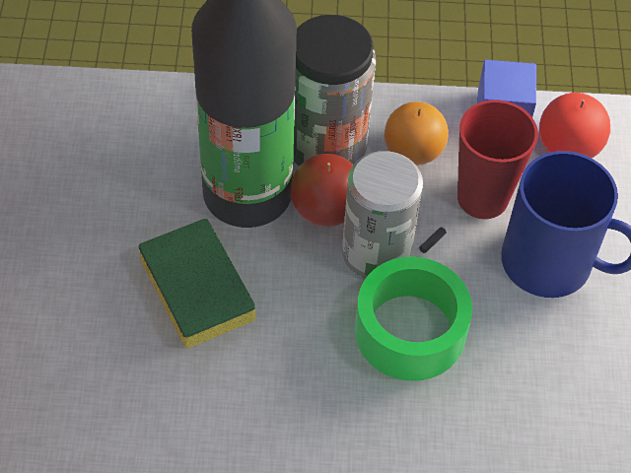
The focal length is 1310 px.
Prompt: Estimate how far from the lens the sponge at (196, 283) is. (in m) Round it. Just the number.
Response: 1.2

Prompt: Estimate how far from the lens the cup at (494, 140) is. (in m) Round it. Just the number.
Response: 1.3

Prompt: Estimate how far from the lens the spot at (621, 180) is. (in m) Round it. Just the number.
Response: 1.3

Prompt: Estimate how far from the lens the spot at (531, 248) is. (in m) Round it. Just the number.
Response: 1.2

